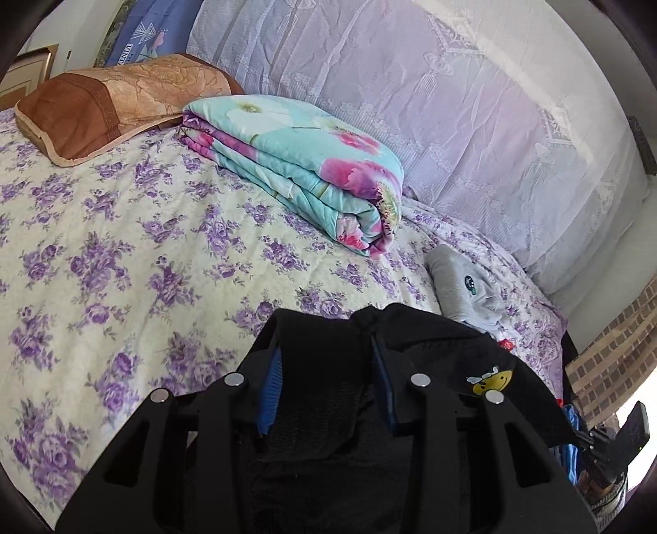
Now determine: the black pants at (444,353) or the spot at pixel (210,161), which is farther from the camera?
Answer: the spot at pixel (210,161)
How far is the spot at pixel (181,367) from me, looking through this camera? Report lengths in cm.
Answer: 15.3 cm
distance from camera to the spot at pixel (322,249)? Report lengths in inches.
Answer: 14.6 in
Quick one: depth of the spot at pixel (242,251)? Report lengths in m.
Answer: 0.277 m
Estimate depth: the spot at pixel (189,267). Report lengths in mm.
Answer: 209 mm
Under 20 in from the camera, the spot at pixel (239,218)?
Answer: yes
